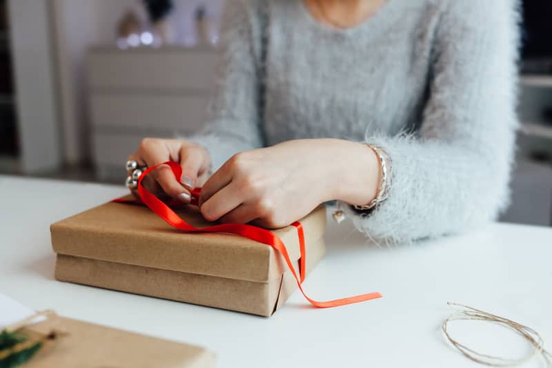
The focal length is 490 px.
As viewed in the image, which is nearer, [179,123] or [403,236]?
[403,236]

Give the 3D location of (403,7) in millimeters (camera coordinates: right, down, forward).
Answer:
(216, -297, 821)

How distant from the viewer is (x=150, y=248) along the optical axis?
0.42 m

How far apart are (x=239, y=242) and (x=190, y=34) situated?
343cm

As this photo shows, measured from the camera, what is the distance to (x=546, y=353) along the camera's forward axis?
1.16ft

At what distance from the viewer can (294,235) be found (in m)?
0.44

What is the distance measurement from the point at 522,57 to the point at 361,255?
242 centimetres

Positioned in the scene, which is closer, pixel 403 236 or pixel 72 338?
pixel 72 338

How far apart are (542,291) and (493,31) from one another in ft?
1.35

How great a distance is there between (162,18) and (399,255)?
124 inches

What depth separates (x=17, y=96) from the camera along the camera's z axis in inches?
130

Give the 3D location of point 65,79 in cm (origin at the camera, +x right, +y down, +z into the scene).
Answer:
(-155, -77, 360)

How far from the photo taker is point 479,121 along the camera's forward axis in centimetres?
67

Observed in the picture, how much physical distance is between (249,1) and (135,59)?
2489 millimetres

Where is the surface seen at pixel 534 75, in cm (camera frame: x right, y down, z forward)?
(130, -54, 245)

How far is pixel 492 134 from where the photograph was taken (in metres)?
0.67

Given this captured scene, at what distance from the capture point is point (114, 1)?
145 inches

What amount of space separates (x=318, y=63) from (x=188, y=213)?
0.47 meters

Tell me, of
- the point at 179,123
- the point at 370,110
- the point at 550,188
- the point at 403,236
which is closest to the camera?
the point at 403,236

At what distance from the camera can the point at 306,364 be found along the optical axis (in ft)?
1.10

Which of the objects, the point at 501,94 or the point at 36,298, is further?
the point at 501,94

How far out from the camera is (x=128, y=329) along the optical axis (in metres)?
0.39

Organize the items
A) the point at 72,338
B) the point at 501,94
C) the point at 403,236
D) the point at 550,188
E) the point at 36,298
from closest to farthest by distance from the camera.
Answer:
the point at 72,338
the point at 36,298
the point at 403,236
the point at 501,94
the point at 550,188
